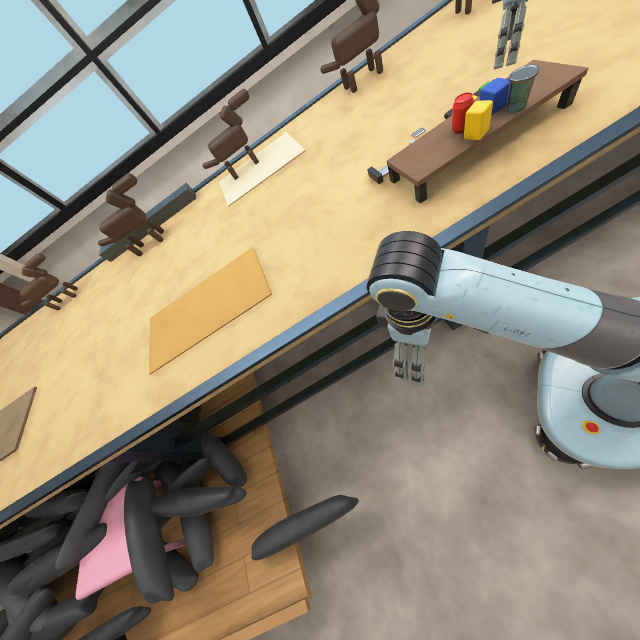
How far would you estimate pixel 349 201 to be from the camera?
3.533 feet

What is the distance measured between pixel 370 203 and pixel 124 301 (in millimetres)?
1483

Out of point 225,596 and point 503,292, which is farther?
point 225,596

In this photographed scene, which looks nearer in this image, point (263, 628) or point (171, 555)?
point (263, 628)

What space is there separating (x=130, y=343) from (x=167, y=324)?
0.834 ft

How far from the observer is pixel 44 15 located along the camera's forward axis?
2064 mm

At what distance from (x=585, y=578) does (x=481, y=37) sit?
2.42 metres

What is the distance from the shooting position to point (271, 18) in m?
2.45

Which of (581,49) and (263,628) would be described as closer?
(581,49)

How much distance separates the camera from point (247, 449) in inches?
60.11

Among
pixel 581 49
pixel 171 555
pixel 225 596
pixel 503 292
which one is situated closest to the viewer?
pixel 503 292

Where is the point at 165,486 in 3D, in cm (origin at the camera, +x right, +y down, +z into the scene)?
(-84.2, 90.7, 135.1)

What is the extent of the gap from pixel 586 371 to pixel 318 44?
3.95m

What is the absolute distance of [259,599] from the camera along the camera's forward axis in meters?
1.17

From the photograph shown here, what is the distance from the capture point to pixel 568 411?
0.97 m

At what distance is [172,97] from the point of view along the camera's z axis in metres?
2.58

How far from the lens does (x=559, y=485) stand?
3.504ft

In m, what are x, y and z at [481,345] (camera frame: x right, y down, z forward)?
(0.928, 0.146, 1.424)

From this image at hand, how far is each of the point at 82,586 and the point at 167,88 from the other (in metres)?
3.87

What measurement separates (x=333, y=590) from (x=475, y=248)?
1689mm

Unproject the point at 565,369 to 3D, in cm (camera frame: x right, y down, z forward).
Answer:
(101.9, 20.5, 102.9)

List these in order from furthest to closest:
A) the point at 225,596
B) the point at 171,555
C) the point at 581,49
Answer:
the point at 171,555 > the point at 225,596 > the point at 581,49

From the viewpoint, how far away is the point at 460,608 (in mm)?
1024
